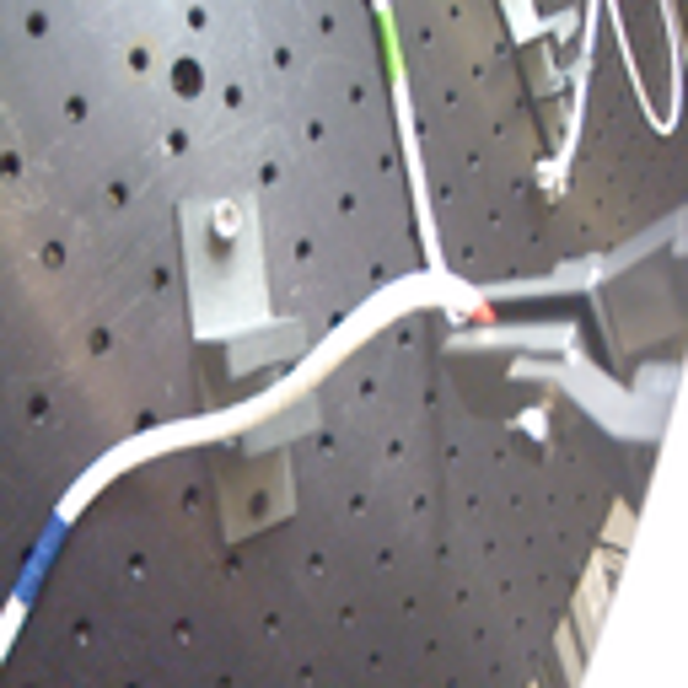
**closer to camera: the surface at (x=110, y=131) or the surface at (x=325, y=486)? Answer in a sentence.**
I'd say the surface at (x=110, y=131).

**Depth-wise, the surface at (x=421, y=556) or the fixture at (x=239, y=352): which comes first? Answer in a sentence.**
The fixture at (x=239, y=352) is in front.

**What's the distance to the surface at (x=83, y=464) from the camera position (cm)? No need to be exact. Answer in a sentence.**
The depth is 15 cm.

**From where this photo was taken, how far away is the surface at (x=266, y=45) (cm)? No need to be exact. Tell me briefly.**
19 cm.

